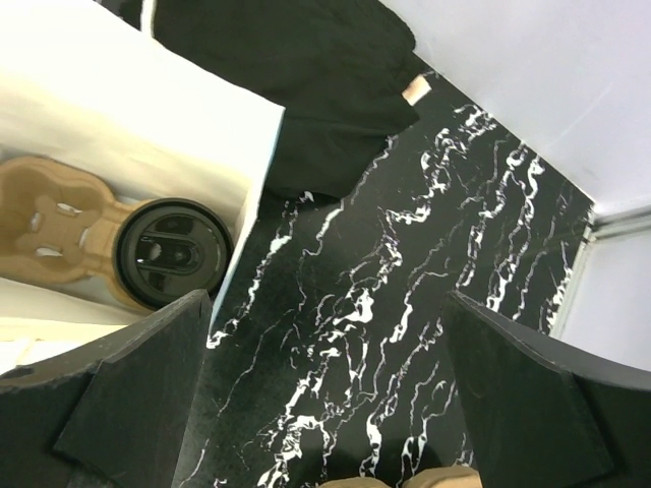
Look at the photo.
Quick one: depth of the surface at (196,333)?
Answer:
From where the picture was taken, the surface at (196,333) is about 13.4 cm away.
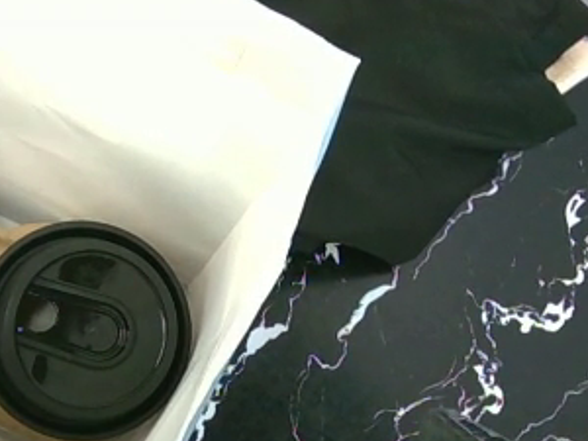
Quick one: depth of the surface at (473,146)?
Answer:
From where the picture was taken, the surface at (473,146) is about 46.6 cm away.
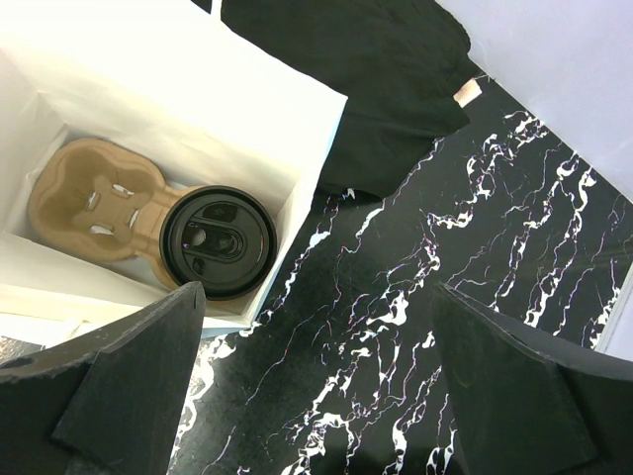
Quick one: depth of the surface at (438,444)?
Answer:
From where the picture was taken, the surface at (438,444) is about 43.4 cm away.
